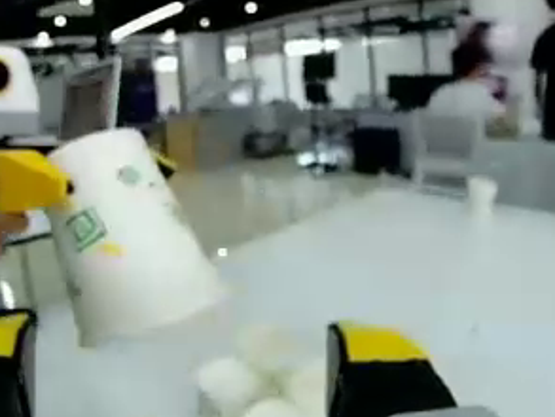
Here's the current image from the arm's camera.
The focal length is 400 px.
what's the gap in depth from pixel (14, 395) to pixel (262, 44)
a: 5.2 metres b: 10.2 metres c: 20.0 metres d: 39.5 metres
=> a: 5.2 metres
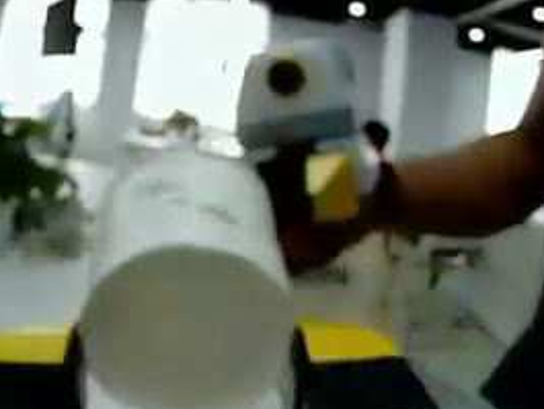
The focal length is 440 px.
what's the gap in depth from pixel (415, 344) to pixel (362, 21)
a: 1.9 metres b: 2.9 metres
=> b: 2.9 metres
